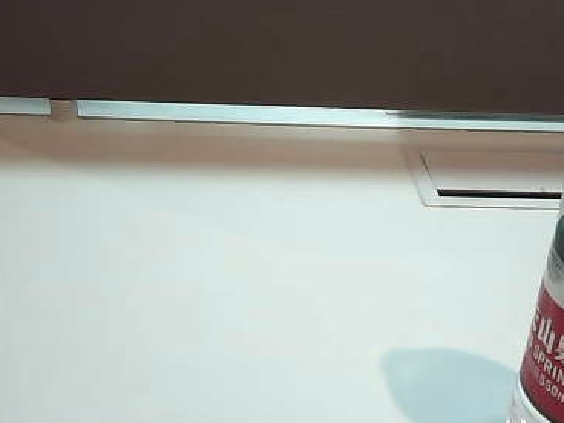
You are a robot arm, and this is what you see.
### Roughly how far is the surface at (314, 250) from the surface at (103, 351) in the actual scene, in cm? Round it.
about 15 centimetres

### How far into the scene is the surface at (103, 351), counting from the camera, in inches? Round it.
about 14 inches

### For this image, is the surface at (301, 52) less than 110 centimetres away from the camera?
yes

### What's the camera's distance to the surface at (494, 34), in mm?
about 598 millimetres

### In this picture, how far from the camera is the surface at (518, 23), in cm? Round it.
about 59 centimetres

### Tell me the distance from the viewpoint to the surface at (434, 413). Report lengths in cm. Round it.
about 33 centimetres

